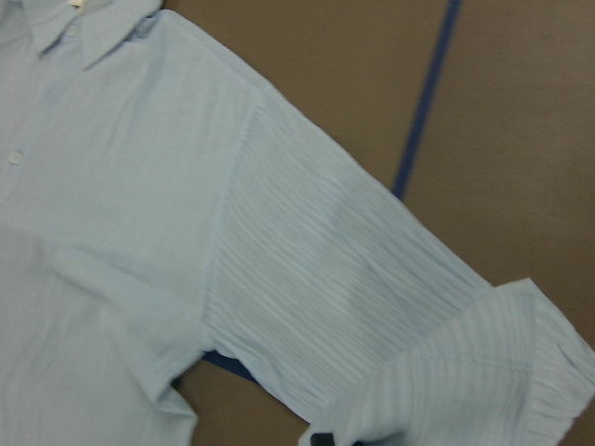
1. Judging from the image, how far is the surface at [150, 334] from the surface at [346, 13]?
30.9 cm
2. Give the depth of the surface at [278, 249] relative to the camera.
34.1 cm
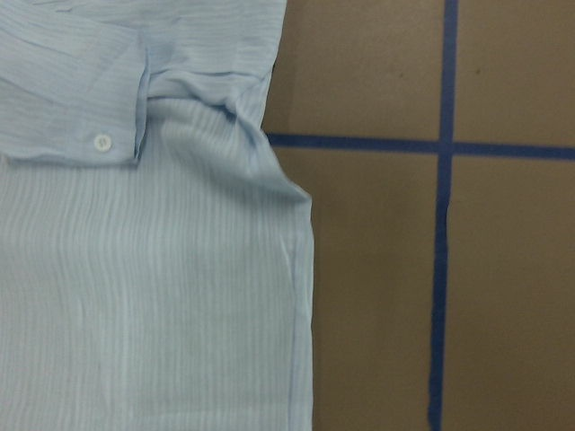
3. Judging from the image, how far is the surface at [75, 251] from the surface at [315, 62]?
22.1 cm
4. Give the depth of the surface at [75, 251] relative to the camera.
29.9 cm
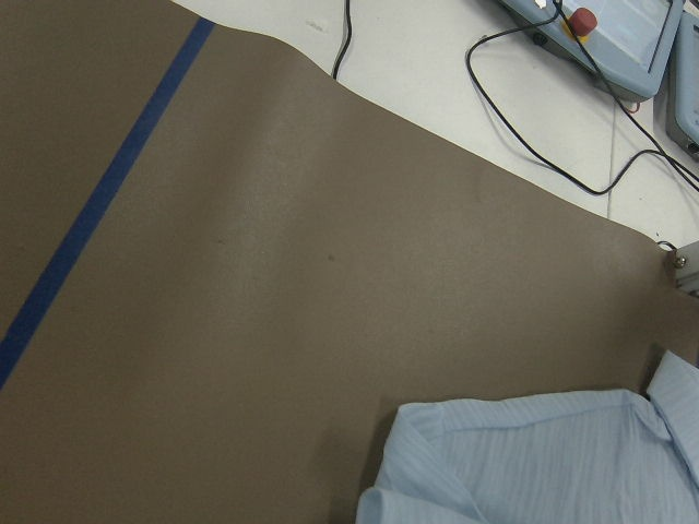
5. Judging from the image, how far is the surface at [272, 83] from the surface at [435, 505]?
25.3 cm
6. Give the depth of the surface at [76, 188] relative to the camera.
24.8 cm
